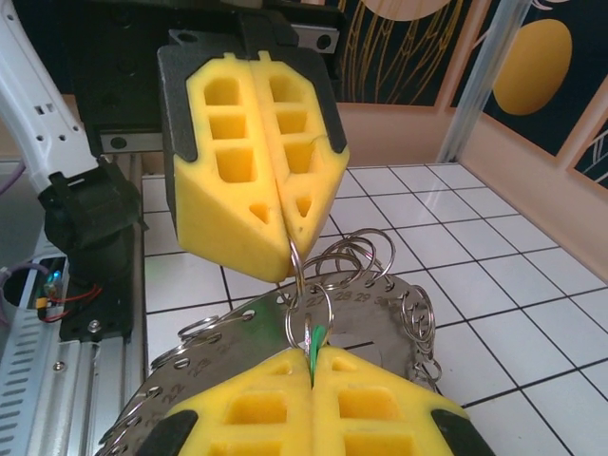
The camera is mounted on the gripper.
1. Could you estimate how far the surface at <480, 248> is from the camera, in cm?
63.6
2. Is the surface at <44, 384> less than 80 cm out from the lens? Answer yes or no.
Yes.
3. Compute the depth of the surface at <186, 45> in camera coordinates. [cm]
11.0
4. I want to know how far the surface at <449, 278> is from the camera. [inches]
22.3
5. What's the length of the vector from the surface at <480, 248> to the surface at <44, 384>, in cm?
62.8
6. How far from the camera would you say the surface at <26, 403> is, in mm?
344
